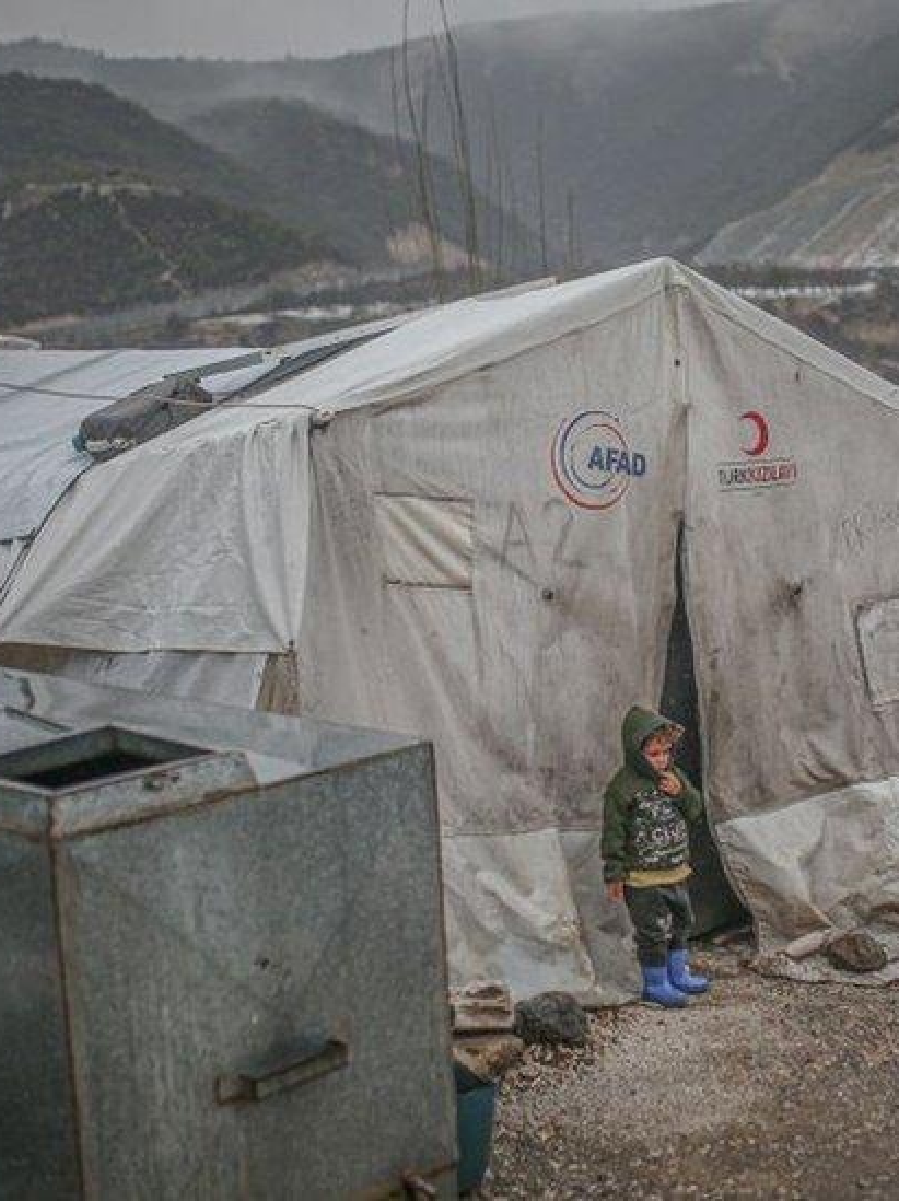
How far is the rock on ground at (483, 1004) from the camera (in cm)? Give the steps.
Opposite edges: (450, 1006), (515, 1006)
Real size ~ 20.7 cm
Size in pixels = 515 - 450 = 65 px
Focal length ~ 1510 px
Distance from the camera = focal length * real size / size in pixels = 1510 * 20.7 / 65 = 480.9 cm
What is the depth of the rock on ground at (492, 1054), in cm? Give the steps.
Opposite edges: (452, 1056), (522, 1056)
Real size ~ 21.3 cm
Size in pixels = 522 - 452 = 70 px
Distance from the camera = focal length * real size / size in pixels = 1510 * 21.3 / 70 = 459.5 cm
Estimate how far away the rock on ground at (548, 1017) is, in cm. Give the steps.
Opposite edges: (515, 1020), (591, 1020)
Real size ~ 24.3 cm
Size in pixels = 591 - 515 = 76 px
Distance from the camera = focal length * real size / size in pixels = 1510 * 24.3 / 76 = 482.8 cm
